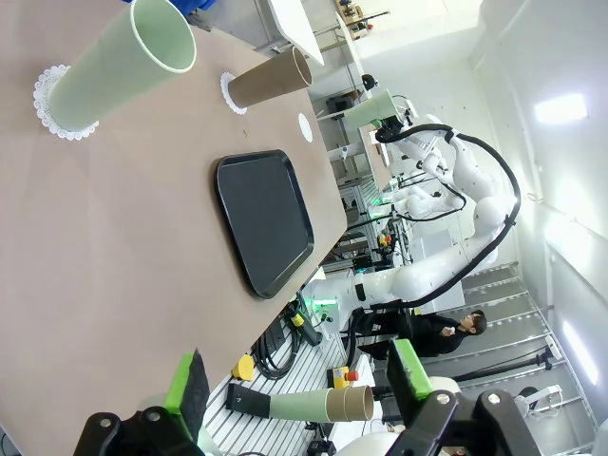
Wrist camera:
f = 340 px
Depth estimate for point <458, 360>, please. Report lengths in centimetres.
381.9
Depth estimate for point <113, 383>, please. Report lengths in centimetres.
29.6
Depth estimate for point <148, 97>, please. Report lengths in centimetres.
43.7
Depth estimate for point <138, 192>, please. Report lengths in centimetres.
39.3
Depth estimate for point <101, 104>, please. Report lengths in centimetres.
27.6
